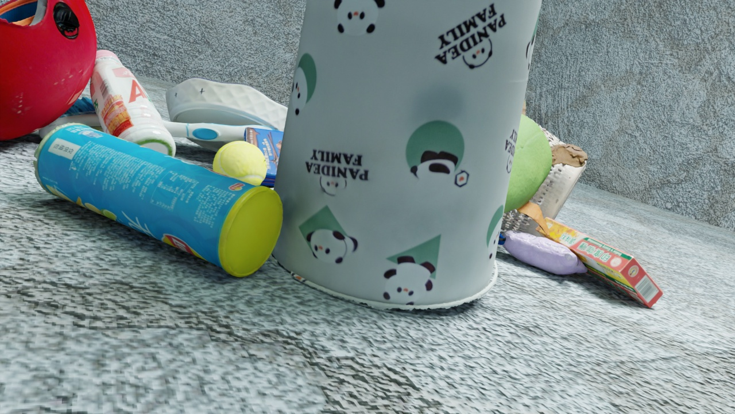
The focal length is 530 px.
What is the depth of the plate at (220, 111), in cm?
84.0
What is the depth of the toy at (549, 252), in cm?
66.2
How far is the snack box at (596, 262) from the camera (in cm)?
66.6
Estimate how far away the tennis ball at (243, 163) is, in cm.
65.4
